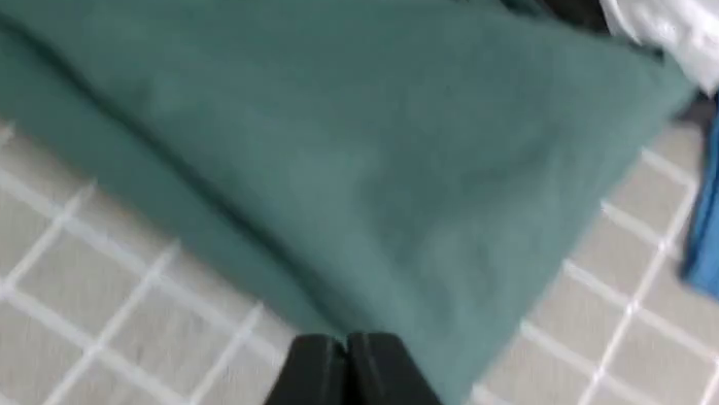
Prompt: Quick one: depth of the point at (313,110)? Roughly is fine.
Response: About 394 millimeters

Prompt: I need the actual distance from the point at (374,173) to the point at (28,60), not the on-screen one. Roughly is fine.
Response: About 166 millimeters

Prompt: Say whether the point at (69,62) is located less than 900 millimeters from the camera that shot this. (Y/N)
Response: Y

